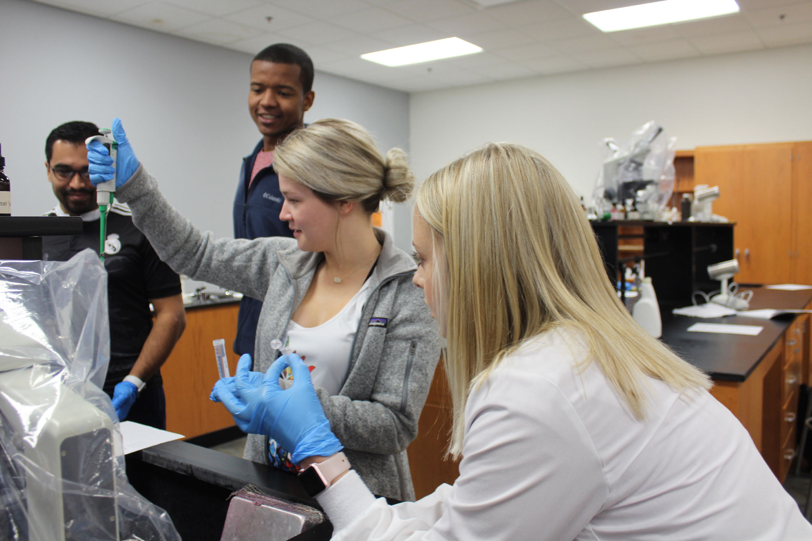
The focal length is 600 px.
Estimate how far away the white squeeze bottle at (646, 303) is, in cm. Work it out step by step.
Opposite edges: (644, 277), (657, 338)
Physical span: about 25.4 cm
Span in the image = sqrt((657 - 644)^2 + (338 - 277)^2) = 62 px
Depth = focal length * physical span / span in the image = 600 * 25.4 / 62 = 245.8 cm
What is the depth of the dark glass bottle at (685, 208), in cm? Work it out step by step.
Opposite edges: (686, 193), (686, 221)
Physical span: about 19.3 cm
Span in the image = 221 - 193 = 28 px
Depth = focal length * physical span / span in the image = 600 * 19.3 / 28 = 413.6 cm
